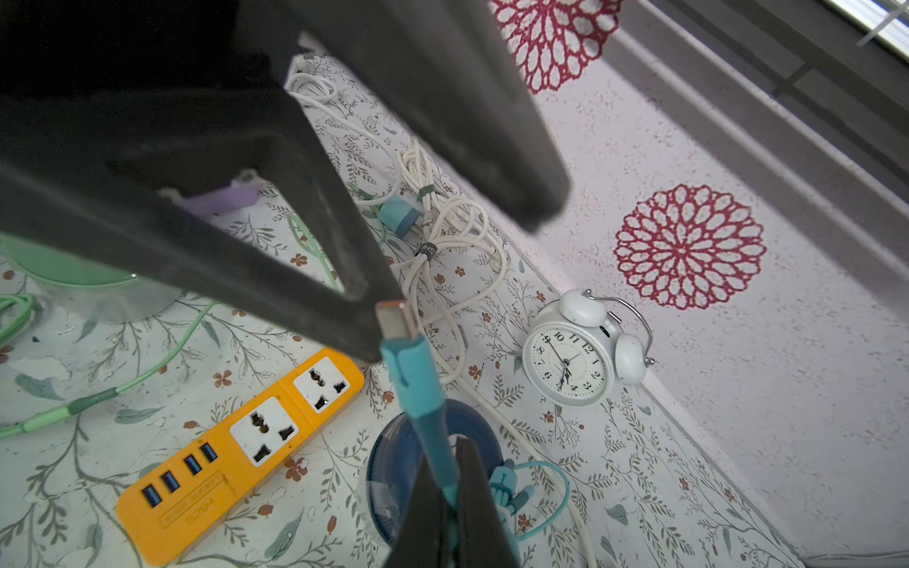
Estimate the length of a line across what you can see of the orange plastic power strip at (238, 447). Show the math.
Real size ≈ 4.9 cm
Endpoints: (220, 422), (263, 480)
Apparent size = √((263 − 220)² + (480 − 422)²) = 72 px
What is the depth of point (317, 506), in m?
0.250
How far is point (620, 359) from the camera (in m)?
0.322
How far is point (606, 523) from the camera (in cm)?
35.0
